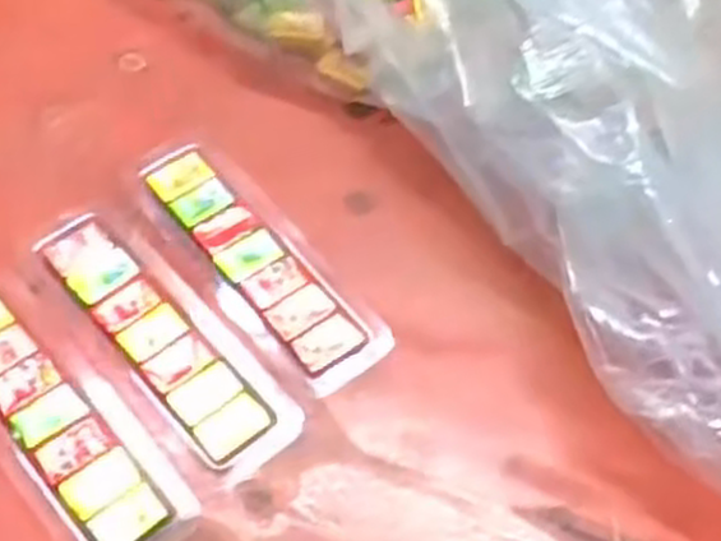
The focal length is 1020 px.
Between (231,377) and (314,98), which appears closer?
(231,377)

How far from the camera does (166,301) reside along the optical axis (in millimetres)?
407

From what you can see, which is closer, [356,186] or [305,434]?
[305,434]

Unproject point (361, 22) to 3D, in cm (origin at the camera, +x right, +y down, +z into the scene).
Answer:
(0.1, -11.3, 46.4)

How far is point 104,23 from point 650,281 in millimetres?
291

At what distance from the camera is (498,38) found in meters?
0.416

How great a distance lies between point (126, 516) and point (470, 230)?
18.8cm

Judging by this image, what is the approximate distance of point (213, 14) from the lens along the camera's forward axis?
500 mm

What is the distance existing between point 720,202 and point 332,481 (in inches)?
6.96

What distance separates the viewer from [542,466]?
0.390 metres

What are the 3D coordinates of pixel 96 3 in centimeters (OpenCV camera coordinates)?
(-13.3, -13.4, 50.5)

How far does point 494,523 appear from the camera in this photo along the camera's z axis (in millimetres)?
378

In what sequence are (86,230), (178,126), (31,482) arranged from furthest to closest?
(178,126) > (86,230) > (31,482)

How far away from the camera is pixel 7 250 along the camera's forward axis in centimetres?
42.0

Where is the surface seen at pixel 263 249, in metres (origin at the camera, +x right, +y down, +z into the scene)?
(-0.041, -0.009, 0.426)

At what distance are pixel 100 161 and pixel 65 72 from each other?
0.203 ft

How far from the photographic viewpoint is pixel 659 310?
0.381m

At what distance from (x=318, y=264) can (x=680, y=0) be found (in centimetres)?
18.4

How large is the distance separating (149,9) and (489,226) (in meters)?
0.205

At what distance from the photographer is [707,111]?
1.282 ft

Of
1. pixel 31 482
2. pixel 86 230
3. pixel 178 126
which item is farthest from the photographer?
pixel 178 126

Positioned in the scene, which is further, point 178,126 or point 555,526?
point 178,126

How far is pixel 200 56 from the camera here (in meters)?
0.491
